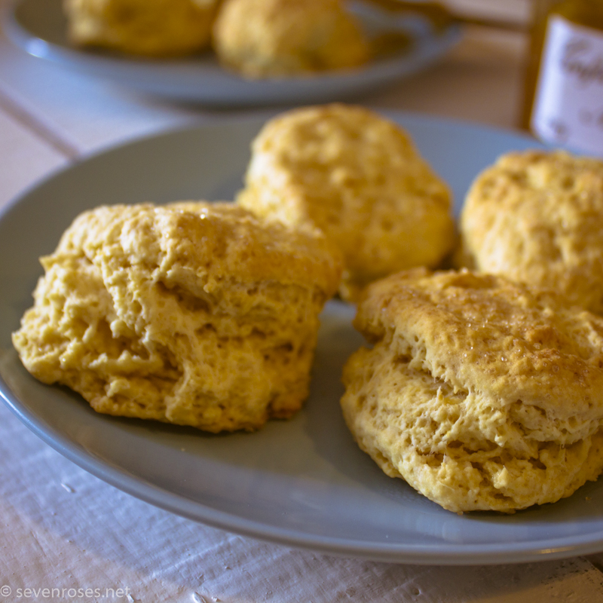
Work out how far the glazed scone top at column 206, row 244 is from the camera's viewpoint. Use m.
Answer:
0.223
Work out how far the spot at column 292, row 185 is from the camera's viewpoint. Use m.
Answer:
0.276
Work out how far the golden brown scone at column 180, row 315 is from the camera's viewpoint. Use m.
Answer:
0.224
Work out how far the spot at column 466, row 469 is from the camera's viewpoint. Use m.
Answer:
0.214
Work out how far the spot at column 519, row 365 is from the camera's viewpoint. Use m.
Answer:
0.215
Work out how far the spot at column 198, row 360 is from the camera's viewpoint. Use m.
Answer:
0.226
